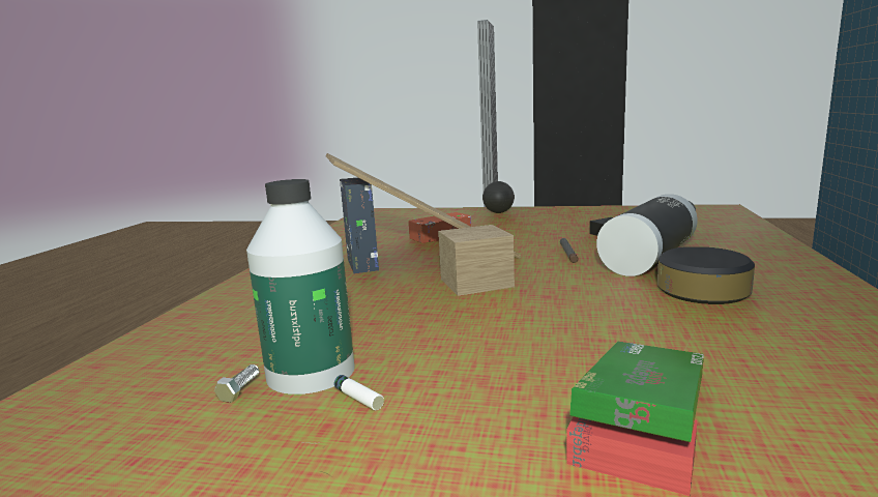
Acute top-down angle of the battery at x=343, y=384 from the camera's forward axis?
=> 44°
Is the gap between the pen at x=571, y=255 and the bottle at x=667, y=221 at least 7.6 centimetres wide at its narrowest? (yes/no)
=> No
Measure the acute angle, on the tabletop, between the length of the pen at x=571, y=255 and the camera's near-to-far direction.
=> 5°
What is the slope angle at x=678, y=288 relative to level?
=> 90°
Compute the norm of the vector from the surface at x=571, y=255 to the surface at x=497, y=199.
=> 30.2 centimetres
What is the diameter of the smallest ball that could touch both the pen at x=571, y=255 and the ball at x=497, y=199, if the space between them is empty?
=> 20.9 centimetres
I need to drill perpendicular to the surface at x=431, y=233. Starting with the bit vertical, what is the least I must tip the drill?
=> 90°
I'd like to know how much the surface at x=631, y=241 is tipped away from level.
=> 90°
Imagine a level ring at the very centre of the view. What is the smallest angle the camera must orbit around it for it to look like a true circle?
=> 75°
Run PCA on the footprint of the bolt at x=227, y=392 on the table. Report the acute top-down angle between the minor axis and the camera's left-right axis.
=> 19°
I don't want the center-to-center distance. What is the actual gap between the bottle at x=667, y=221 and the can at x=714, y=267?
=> 0.6 centimetres
